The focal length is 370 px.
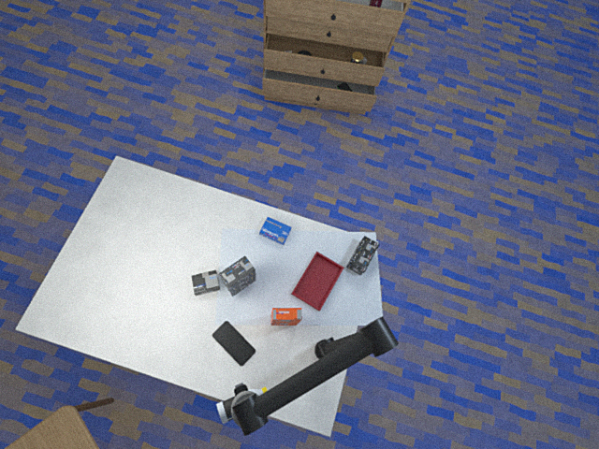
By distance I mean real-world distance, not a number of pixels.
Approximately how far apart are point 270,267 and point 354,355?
71.1cm

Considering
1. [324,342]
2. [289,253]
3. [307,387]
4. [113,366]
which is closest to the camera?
[307,387]

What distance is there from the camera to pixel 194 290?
1316mm

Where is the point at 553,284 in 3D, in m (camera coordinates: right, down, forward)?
(1.604, 0.381, 2.356)

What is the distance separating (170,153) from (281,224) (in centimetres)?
132.8

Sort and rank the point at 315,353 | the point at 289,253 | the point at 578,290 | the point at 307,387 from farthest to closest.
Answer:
1. the point at 578,290
2. the point at 289,253
3. the point at 315,353
4. the point at 307,387

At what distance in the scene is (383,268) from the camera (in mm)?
2285

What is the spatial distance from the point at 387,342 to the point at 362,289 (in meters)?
0.69

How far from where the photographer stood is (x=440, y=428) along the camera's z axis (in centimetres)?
200.1

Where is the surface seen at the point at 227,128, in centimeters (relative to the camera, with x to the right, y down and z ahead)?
(-48.5, -65.0, 252.7)

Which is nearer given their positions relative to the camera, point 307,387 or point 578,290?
point 307,387

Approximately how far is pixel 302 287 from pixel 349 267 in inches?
7.58

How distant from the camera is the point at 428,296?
7.381 feet

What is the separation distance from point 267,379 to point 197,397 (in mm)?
882

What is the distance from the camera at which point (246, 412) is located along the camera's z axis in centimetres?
74.0

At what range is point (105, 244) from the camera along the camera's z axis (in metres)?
1.37

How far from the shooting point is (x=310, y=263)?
1398 millimetres

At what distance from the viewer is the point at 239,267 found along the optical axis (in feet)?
4.00

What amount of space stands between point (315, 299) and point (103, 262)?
2.563 feet

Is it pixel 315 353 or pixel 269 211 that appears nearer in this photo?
pixel 315 353

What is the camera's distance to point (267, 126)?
256.2cm

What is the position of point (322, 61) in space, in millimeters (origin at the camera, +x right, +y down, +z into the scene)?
(135, -959, 2192)

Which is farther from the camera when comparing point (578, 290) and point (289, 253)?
point (578, 290)
